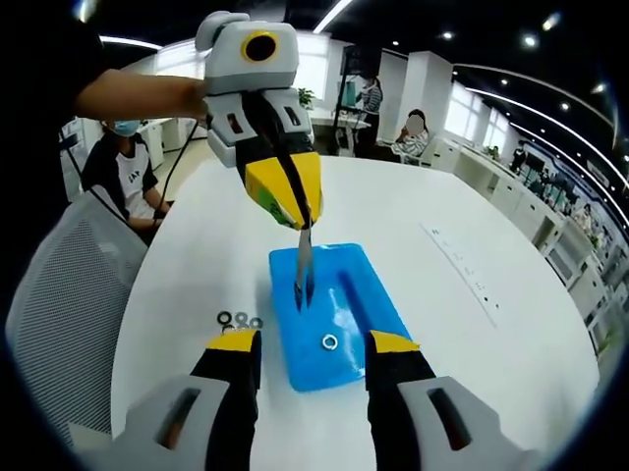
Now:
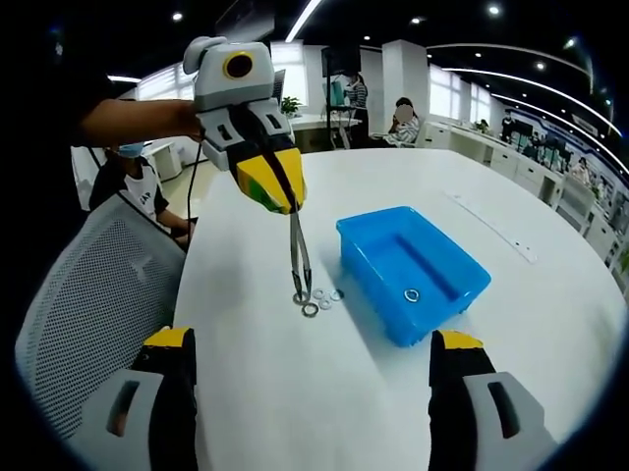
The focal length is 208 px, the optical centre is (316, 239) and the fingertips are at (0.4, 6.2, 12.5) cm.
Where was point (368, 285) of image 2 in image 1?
[282, 324]
